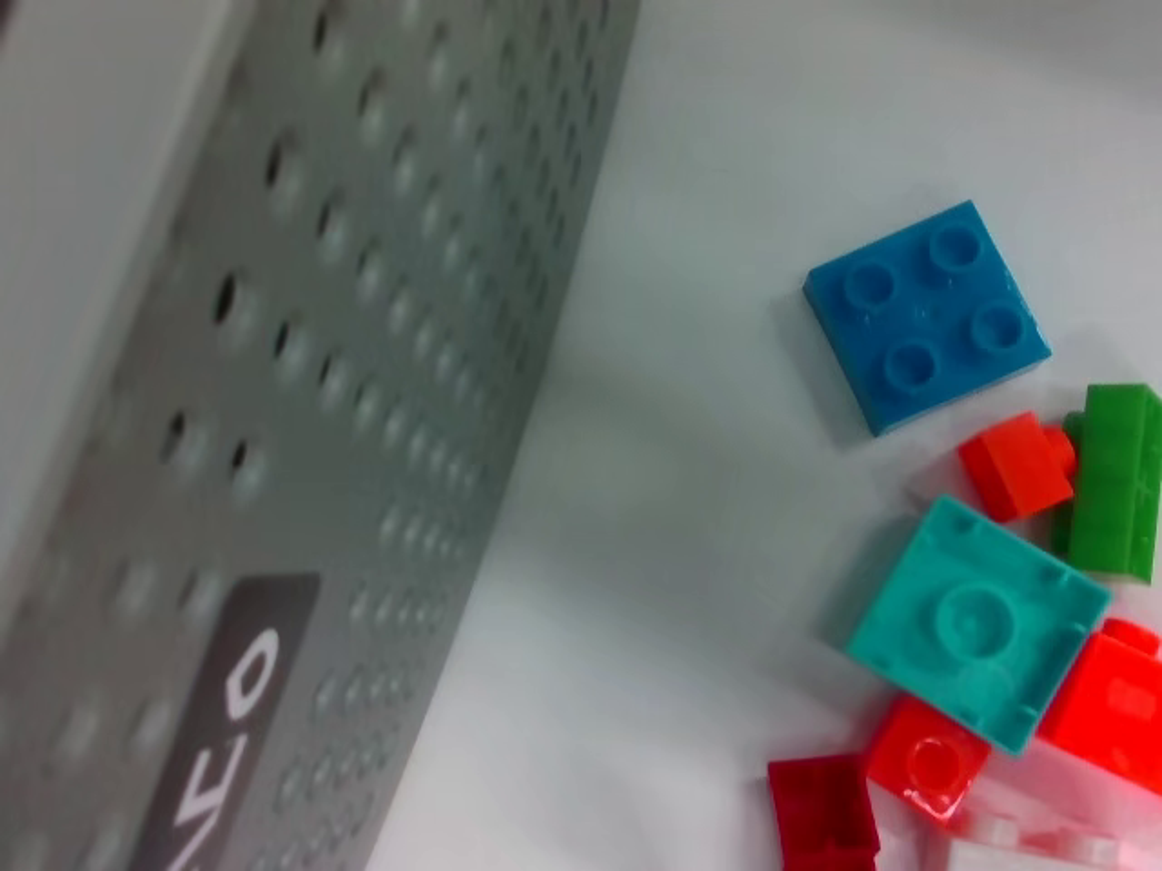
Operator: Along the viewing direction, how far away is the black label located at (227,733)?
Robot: 9.9 centimeters
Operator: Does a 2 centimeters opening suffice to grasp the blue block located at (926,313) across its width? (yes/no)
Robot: No
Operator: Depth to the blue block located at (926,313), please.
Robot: 19.0 centimeters
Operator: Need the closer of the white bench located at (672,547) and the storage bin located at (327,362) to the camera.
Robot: The storage bin
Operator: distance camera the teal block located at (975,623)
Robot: 18.3 centimeters
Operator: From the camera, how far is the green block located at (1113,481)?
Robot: 18.0 centimeters
